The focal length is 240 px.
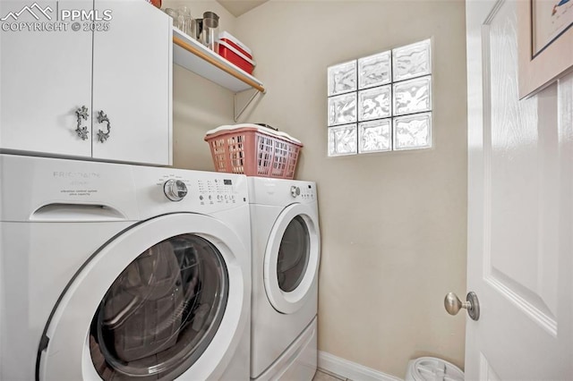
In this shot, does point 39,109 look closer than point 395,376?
Yes

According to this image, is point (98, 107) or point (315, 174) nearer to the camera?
point (98, 107)

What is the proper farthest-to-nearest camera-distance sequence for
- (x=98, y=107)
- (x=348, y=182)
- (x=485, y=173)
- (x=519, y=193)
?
(x=348, y=182)
(x=98, y=107)
(x=485, y=173)
(x=519, y=193)

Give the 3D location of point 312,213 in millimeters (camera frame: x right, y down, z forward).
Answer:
(148, 132, 1403)

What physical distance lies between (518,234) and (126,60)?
129 cm

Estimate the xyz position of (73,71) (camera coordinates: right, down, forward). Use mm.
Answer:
(-694, -390, 790)

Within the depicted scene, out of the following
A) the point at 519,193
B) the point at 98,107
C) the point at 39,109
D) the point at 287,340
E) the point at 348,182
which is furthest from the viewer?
the point at 348,182

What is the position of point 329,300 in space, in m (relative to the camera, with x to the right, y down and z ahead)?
(0.27, 0.68, 1.51)

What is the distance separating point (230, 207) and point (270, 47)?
55.4 inches

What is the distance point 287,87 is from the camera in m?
1.68

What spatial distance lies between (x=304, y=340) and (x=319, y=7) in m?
2.03

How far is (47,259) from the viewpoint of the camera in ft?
1.63

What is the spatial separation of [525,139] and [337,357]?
60.2 inches

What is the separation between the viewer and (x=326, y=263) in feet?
4.97

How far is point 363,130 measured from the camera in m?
1.43

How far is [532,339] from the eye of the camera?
1.26 feet

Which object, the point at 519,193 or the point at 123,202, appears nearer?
the point at 519,193

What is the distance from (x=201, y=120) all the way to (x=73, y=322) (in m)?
1.39

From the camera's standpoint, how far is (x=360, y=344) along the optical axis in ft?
4.62

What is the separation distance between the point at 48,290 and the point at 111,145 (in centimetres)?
56

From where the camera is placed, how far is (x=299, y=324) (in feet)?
4.19

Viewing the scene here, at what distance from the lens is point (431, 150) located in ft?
4.04

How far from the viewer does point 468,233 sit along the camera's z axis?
2.19 ft
